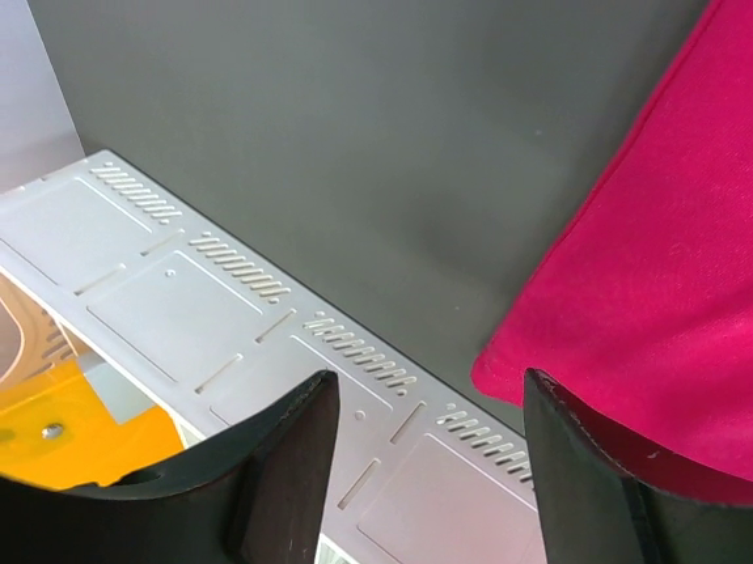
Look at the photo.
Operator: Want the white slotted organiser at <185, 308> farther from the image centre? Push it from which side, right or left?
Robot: Right
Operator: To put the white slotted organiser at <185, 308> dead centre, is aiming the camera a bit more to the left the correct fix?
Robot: Yes
